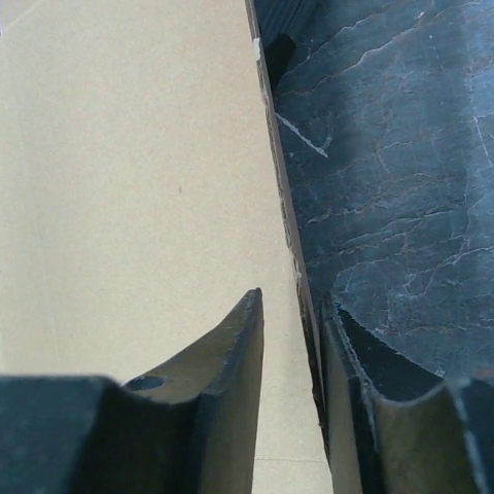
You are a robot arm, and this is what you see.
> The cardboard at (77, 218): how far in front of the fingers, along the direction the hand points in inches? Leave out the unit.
4
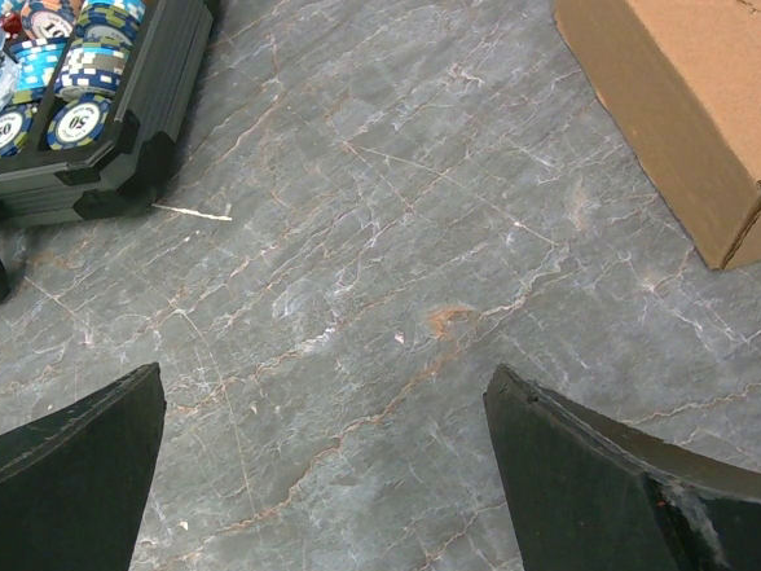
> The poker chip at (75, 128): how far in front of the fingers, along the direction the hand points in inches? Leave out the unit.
7
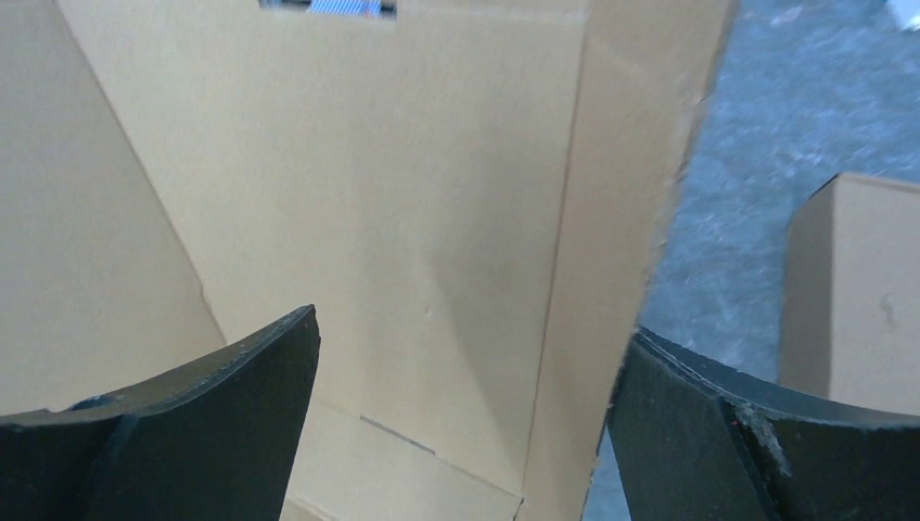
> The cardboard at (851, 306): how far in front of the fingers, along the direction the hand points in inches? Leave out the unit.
3
